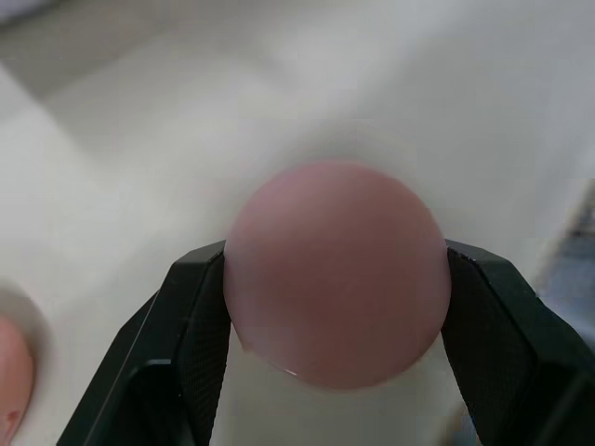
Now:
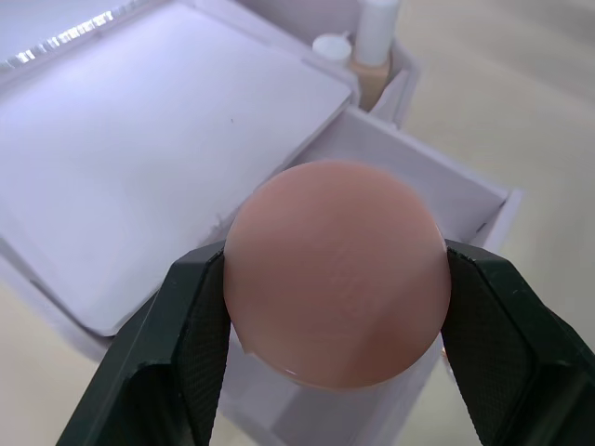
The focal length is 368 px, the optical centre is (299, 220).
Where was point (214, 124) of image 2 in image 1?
out of view
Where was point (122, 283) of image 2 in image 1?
out of view
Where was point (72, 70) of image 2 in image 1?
out of view
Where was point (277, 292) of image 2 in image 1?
moved
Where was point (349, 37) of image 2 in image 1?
out of view
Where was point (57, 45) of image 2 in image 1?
out of view
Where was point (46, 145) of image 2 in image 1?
out of view
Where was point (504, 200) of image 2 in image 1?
out of view
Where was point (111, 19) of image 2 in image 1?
out of view
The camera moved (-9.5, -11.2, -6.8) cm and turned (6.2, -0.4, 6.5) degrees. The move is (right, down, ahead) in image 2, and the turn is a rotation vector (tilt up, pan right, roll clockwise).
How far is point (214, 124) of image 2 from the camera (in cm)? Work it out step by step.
Same point in image 1: out of view, so can't triangulate
Estimated depth ~ 16.5 cm
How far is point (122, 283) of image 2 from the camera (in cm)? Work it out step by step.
Same point in image 1: out of view, so can't triangulate
Estimated depth ~ 12.2 cm
